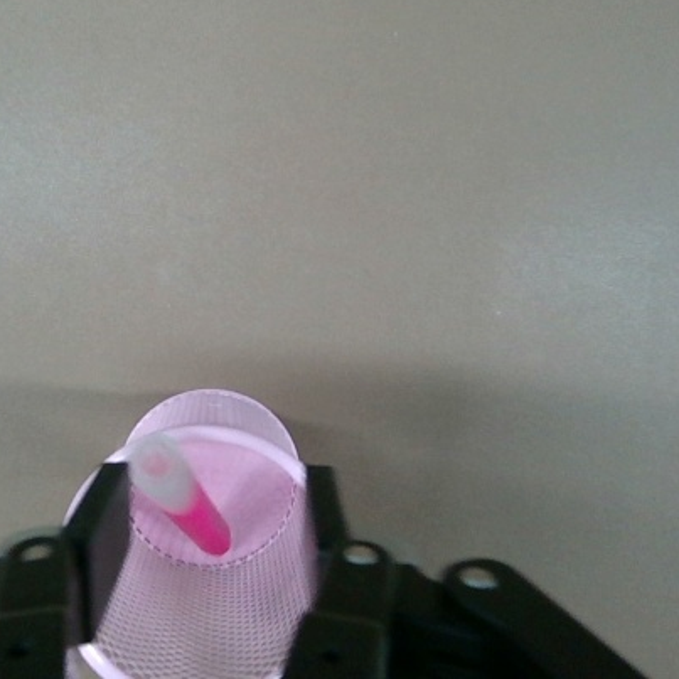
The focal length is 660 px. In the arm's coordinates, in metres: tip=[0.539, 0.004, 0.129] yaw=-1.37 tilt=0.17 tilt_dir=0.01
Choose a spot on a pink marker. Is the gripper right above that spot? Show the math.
Pink marker: pixel (162, 475)
Where the gripper would land: (224, 445)
Offset right in the image ≈ -0.018 m
Offset up in the image ≈ 0.005 m (as if seen from straight overhead; perspective puts the point's pixel below the landing spot)
Image right, in the arm's axes = (cos(yaw), sin(yaw)) = (cos(-1.37), sin(-1.37)) = (0.199, -0.980)
Image up, in the arm's axes = (-sin(yaw), cos(yaw)) = (0.980, 0.199)
Move = offset right × image right + offset up × image up = -0.018 × (0.199, -0.980) + 0.005 × (0.980, 0.199) = (0.001, 0.019) m
Target = tip + move = (0.539, 0.004) + (0.001, 0.019) = (0.540, 0.023) m
Distance to move = √(0.001² + 0.019²) = 0.019 m
Lined up (within 0.02 m)? 0.019 < 0.02, so yes
